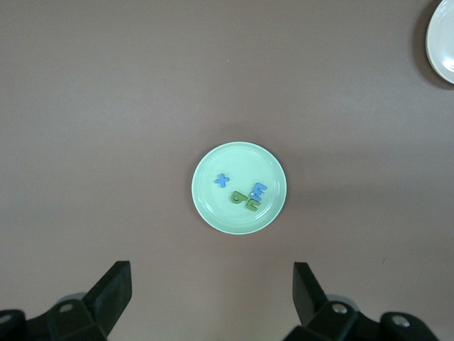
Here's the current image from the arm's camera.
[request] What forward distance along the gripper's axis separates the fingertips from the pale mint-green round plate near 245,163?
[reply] 17.1 in ahead.
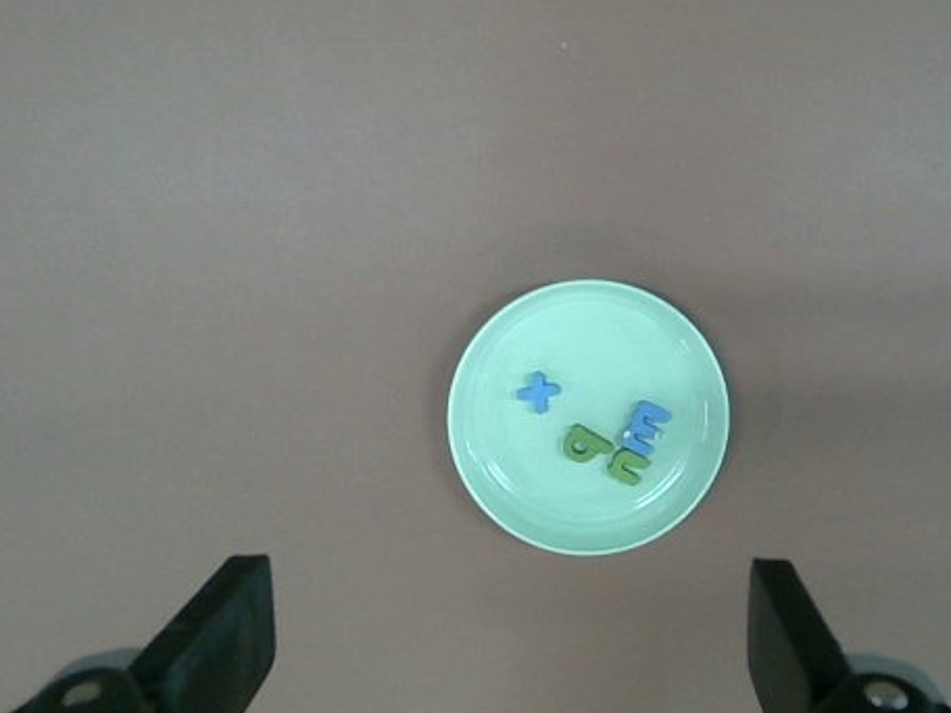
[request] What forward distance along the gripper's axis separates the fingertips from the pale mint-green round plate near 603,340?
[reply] 16.8 in ahead.
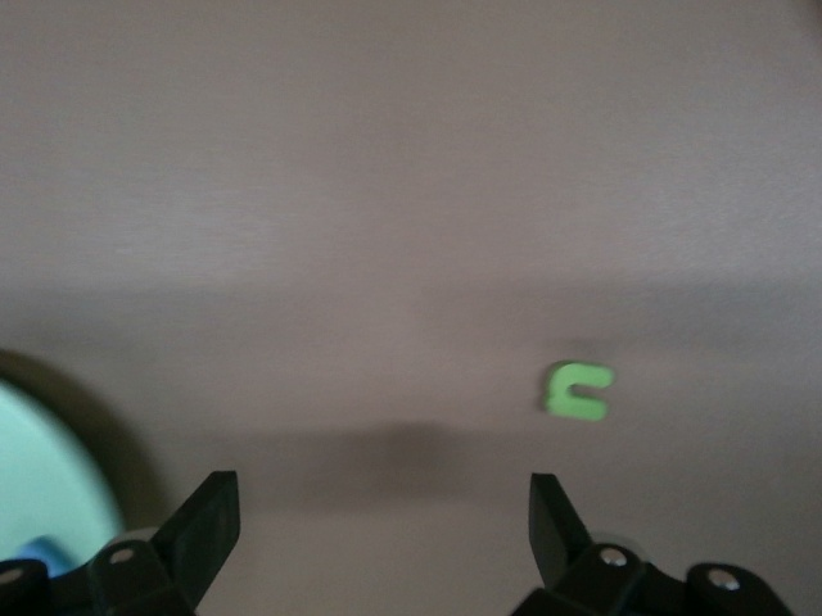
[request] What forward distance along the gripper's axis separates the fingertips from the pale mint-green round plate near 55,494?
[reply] 2.4 in ahead.
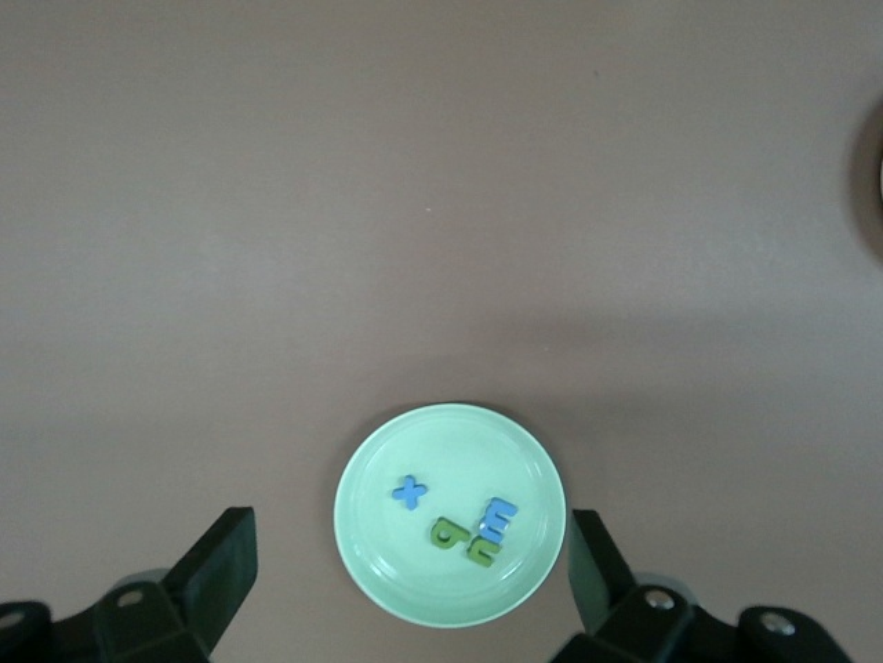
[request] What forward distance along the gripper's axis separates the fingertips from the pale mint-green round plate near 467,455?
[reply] 12.2 in ahead.
